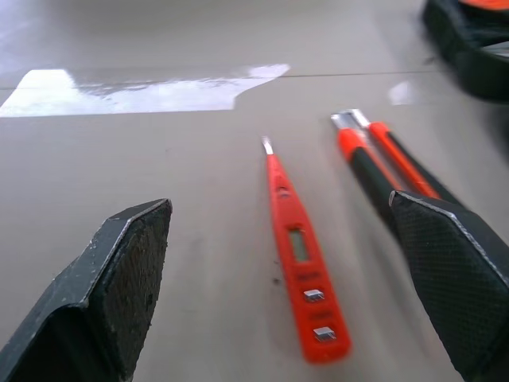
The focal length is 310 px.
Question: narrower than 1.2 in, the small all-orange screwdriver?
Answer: yes

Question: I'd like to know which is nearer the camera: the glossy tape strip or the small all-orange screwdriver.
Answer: small all-orange screwdriver

